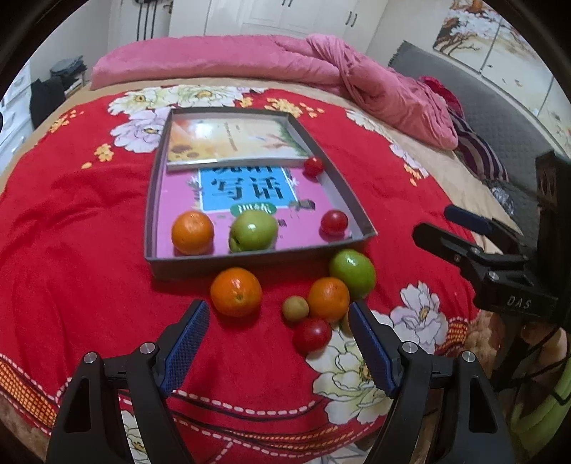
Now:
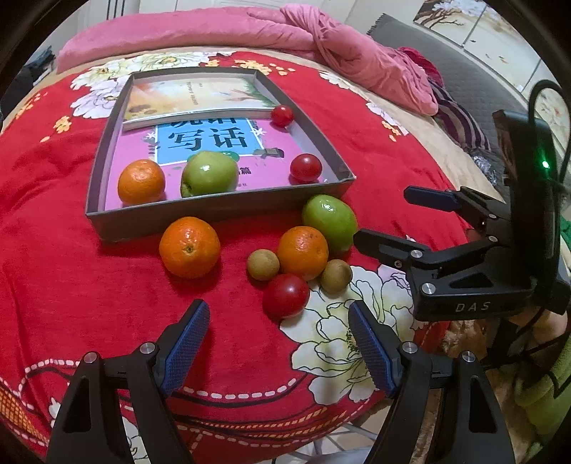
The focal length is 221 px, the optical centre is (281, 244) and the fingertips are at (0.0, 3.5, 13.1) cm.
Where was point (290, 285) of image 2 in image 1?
[316, 326]
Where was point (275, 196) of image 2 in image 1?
[308, 252]
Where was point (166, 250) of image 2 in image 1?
[219, 296]
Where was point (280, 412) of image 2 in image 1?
[299, 427]
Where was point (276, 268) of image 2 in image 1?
[305, 312]
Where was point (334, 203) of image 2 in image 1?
[357, 257]
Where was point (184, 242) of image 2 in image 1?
[235, 291]
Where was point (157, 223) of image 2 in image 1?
[207, 269]
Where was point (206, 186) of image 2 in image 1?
[252, 243]
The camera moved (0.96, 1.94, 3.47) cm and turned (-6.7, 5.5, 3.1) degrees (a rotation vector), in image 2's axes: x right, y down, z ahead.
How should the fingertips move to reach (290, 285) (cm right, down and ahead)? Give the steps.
In image 1: (316, 326)
Lens distortion: too large to triangulate
Estimated depth ≈ 14.2 cm
Right of the camera = (x − centre x) × depth / focal length = (290 − 281) × 14.2 / 221 = 0.6 cm
Down from the camera = (y − centre y) × depth / focal length = (285 − 244) × 14.2 / 221 = 2.6 cm
Offset = (right, down, depth) − fingertips = (0.6, 2.6, 14.2) − (0.0, 3.5, 13.1) = (0.6, -0.9, 1.1) cm
Is that point where the fingertips would close? maybe
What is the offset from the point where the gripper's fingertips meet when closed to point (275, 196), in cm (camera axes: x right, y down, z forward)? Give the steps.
In image 1: (308, 252)
Lens distortion: small
With the camera's turn undone = (308, 252) rotated by (6.7, -5.5, -3.1) degrees = (286, 225)
Disparity in y = 225 − 196 = 29 px
Pixels from centre = 225 − 244 = -19 px
Depth = (focal length × move down − pixels from centre × move ahead) / disparity = (221 × 1.94 − (-19) × 3.47) / 29 = (428.74 − (-65.93)) / 29 = 494.67 / 29 = 17.1 cm
Right of the camera = (x − centre x) × depth / focal length = (275 − 281) × 17.1 / 221 = -0.5 cm
Down from the camera = (y − centre y) × depth / focal length = (196 − 244) × 17.1 / 221 = -3.7 cm
Offset = (right, down, depth) − fingertips = (-0.5, -3.7, 17.1) − (0.0, 3.5, 13.1) = (-0.5, -7.2, 4.0) cm
Is that point where the fingertips would close? no
